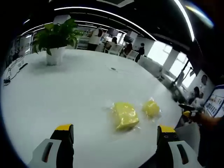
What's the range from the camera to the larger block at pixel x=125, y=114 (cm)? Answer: It's about 22.6 centimeters away.
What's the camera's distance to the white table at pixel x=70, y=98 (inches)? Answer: The camera is 9.4 inches from the white table at pixel x=70, y=98.
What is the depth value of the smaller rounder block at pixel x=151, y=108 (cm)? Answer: Maybe 30.5 centimeters.
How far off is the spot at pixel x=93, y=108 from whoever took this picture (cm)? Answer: 24.8 centimeters.
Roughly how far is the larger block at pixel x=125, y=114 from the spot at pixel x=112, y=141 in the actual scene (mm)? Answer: It's about 93 millimeters.
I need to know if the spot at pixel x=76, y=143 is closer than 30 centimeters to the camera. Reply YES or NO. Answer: YES
